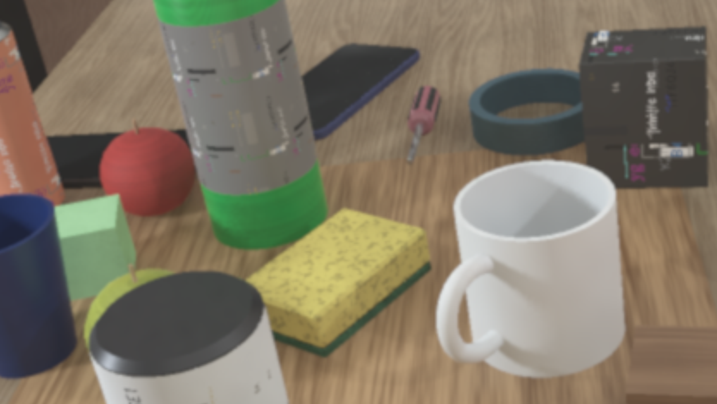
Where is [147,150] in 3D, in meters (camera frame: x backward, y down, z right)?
(-0.809, -0.033, -0.137)

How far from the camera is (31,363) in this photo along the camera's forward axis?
0.690 meters

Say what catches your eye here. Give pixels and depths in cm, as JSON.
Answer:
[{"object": "box", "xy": [647, 107], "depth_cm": 73.5}, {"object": "phone", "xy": [351, 81], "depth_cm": 97.0}]

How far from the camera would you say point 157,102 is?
1018mm

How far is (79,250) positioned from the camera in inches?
29.33

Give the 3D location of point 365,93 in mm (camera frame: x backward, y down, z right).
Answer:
(-945, -83, 5)

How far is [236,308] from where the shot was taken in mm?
513

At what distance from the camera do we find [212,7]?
0.701 m

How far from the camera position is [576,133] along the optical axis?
32.53 inches

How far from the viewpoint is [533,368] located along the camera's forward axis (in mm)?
614

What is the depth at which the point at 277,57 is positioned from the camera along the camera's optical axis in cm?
73.0
